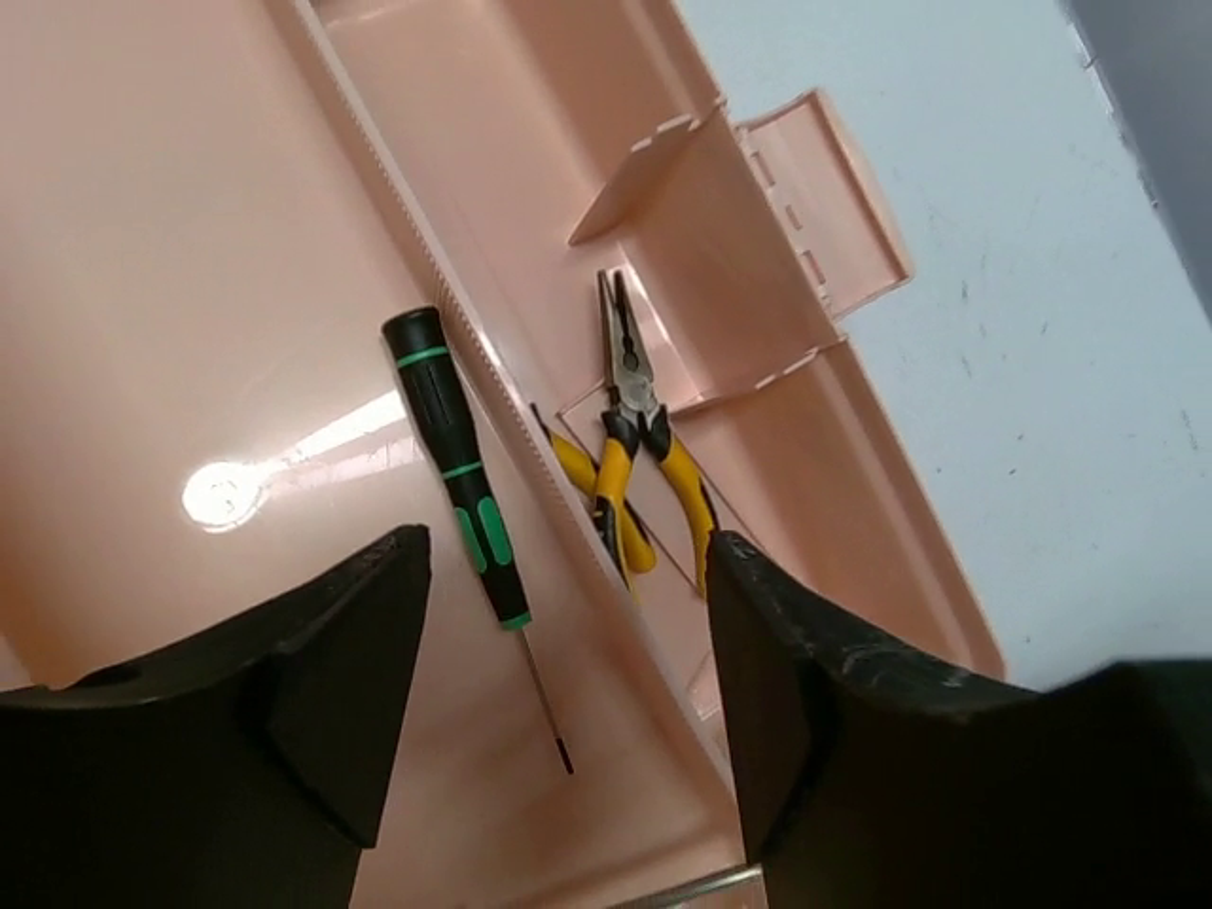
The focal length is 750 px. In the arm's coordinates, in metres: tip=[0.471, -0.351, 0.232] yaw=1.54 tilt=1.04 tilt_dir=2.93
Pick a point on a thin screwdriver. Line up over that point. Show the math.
Thin screwdriver: pixel (436, 396)
Going straight down, the gripper lands at: (505, 548)
Offset right in the picture ≈ -0.021 m
Offset up in the picture ≈ 0.043 m
Picture right, in the arm's axes = (cos(yaw), sin(yaw)) = (cos(1.54), sin(1.54)) = (0.031, 1.000)
Picture up, in the arm's axes = (-sin(yaw), cos(yaw)) = (-1.000, 0.031)
Move = offset right × picture right + offset up × picture up = -0.021 × (0.031, 1.000) + 0.043 × (-1.000, 0.031) = (-0.044, -0.020) m
New position = tip + move = (0.471, -0.351) + (-0.044, -0.020) = (0.427, -0.371) m
Length of the move = √((-0.044)² + (-0.020)²) = 0.048 m
Lined up already (within 0.02 m)? 0.048 ≥ 0.02, so no
